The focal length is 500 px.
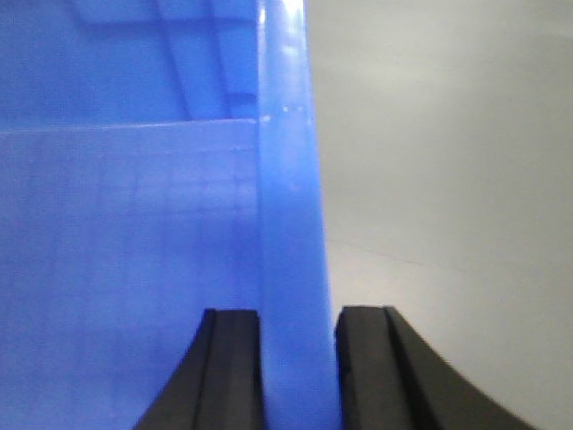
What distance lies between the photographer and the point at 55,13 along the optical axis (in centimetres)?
25.4

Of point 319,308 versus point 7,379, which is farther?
point 7,379

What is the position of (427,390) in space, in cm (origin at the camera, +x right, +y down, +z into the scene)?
(2.3, 2.8, 8.2)

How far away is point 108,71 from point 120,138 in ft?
0.171

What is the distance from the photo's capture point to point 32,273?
287mm

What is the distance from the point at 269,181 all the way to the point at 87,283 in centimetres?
19.1

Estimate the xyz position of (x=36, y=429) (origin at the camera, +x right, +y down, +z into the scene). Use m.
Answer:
(-0.125, 0.107, 0.257)

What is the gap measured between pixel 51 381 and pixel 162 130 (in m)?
0.157

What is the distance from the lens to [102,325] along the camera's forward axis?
272mm

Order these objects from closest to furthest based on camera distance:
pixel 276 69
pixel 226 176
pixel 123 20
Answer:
pixel 276 69
pixel 123 20
pixel 226 176

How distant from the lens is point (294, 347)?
0.105 m

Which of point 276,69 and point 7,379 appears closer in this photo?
point 276,69

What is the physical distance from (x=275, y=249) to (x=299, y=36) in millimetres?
81

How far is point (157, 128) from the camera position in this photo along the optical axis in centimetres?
32.3

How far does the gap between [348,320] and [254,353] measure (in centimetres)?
2.2

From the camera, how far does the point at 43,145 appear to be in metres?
0.323

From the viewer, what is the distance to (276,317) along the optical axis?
0.359 feet

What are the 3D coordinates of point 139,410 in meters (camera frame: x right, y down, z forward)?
(-0.075, 0.101, 0.263)

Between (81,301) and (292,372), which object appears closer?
(292,372)

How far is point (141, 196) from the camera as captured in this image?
0.301 meters

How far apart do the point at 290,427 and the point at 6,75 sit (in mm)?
271

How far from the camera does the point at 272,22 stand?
0.168 meters

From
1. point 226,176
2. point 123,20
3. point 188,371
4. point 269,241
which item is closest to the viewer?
point 188,371
